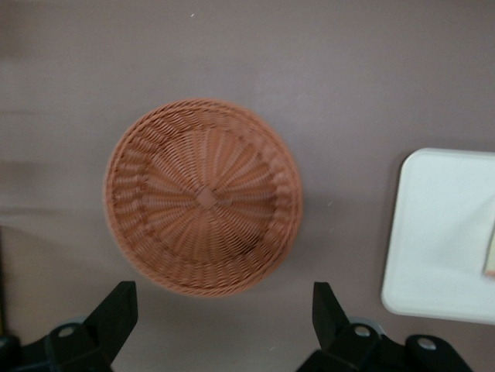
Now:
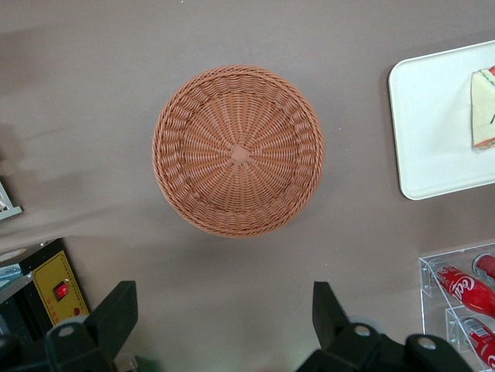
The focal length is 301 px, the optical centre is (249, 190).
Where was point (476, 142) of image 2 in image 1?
[489, 269]
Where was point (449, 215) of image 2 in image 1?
hidden
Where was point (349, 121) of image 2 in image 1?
[342, 198]
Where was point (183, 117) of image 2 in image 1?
[156, 140]
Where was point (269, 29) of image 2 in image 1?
[279, 71]
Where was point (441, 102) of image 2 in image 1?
[458, 210]
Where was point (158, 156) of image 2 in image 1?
[113, 175]
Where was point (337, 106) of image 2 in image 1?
[333, 178]
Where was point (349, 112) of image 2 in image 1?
[345, 189]
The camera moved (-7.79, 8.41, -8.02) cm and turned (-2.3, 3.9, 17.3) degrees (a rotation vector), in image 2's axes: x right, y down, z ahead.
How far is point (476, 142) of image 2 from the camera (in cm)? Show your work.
Match in image 1: (489, 269)
Lens distortion: small
With the camera's turn undone = (489, 269) rotated by (2.3, -3.9, -17.3) degrees = (466, 185)
Shift in y = 185 − 142 = 43 px
Pixels from centre = 185 − 190 = -5 px
Depth = (focal length × move down − pixels from centre × move ahead) ÷ shift = (301 × 8.41 − (-5) × (-8.02)) ÷ 43 = (2531.41 − 40.1) ÷ 43 = 2491.31 ÷ 43 = 57.9 cm
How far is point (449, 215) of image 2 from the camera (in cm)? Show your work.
Match in image 1: hidden, so can't triangulate
Estimated depth ≈ 61.2 cm
